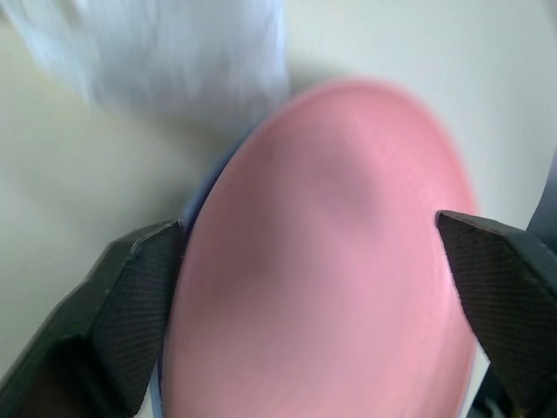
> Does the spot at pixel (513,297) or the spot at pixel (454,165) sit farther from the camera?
the spot at pixel (454,165)
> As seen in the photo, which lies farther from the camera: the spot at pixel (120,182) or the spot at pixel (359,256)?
the spot at pixel (359,256)
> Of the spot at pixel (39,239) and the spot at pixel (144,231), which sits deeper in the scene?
the spot at pixel (39,239)
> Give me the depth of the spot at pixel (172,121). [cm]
12.6 cm
